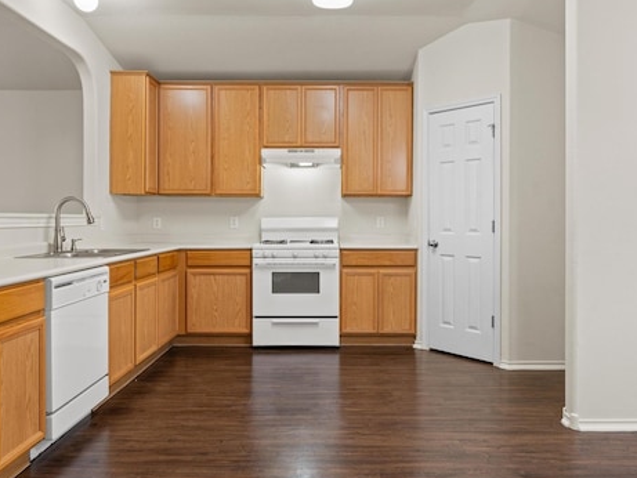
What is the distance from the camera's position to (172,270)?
14.6ft

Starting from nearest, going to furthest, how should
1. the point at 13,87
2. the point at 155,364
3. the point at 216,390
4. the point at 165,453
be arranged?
1. the point at 165,453
2. the point at 216,390
3. the point at 155,364
4. the point at 13,87

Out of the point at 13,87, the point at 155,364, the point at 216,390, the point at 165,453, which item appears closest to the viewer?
the point at 165,453

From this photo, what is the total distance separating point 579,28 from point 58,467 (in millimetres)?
3348

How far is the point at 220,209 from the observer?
5286 millimetres

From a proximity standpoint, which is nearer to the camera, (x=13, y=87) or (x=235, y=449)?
(x=235, y=449)

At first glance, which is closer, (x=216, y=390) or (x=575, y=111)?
(x=575, y=111)

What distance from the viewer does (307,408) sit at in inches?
123

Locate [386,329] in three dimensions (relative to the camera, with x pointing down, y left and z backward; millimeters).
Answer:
(803, -609, -4601)

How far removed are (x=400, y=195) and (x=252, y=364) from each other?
6.67ft

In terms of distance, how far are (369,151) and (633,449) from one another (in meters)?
3.19

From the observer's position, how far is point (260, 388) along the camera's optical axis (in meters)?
3.49

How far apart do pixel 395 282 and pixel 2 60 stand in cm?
400

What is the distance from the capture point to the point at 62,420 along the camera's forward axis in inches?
103

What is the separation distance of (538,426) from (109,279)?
2.60m

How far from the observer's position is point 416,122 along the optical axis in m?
4.61

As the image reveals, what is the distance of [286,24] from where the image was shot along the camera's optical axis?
4.30 metres

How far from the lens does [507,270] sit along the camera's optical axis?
152 inches

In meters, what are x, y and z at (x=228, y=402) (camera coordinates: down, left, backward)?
(0.99, 0.54, -3.25)

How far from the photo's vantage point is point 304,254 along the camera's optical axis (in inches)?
180

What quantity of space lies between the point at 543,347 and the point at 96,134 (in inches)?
159

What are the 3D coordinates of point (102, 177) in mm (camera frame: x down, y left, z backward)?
(-539, 1859, -4611)

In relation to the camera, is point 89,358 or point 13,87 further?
point 13,87
